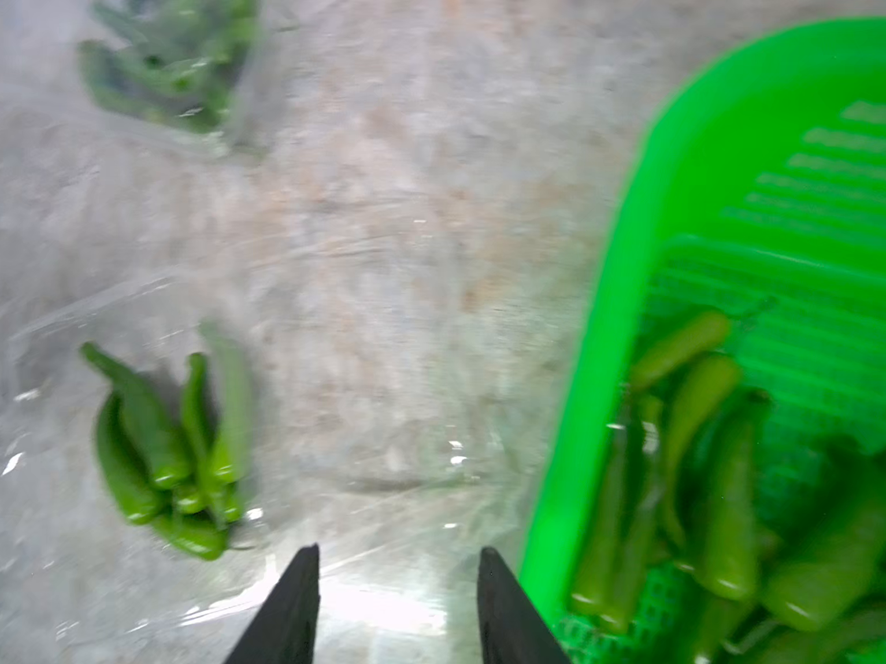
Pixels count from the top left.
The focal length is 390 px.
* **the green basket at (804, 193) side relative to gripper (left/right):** right
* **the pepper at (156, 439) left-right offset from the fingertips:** left by 6 inches
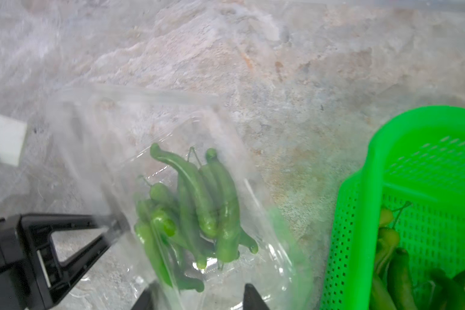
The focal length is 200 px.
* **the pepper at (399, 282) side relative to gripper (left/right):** right
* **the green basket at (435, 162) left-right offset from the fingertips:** right by 9 inches
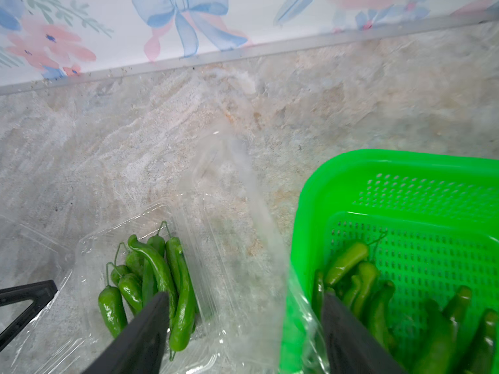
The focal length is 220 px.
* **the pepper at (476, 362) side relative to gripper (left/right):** right
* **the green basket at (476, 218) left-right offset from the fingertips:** right by 9 inches
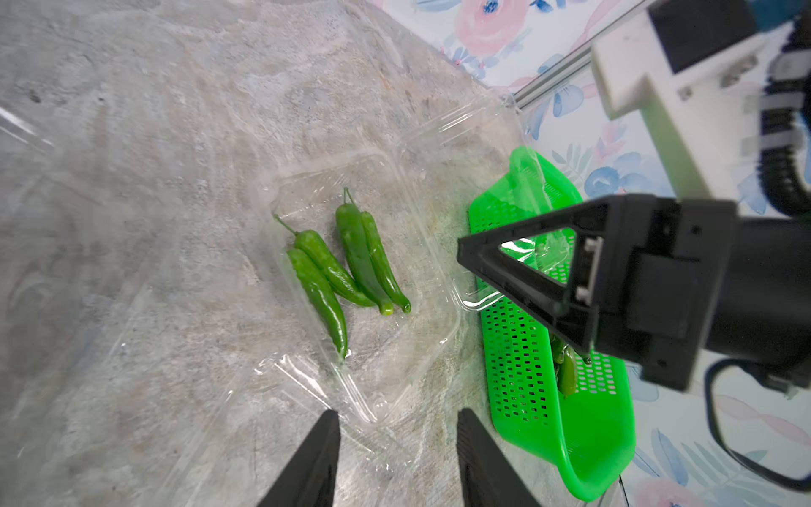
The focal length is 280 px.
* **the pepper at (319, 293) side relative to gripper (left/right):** left
